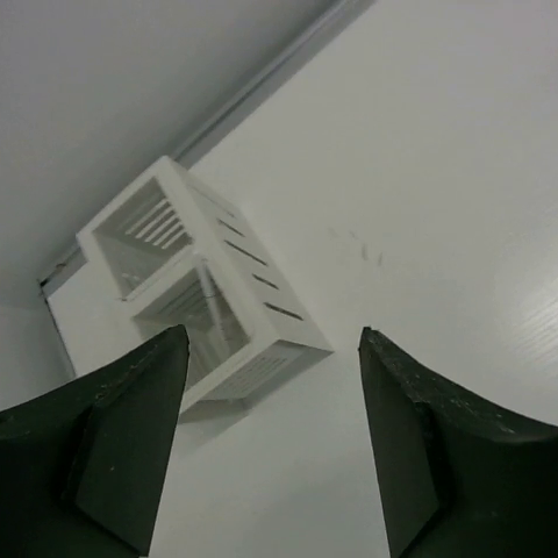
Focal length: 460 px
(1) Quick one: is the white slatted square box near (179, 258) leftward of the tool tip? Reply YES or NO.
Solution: YES
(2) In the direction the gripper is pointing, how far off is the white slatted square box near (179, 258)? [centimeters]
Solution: 15.2 cm
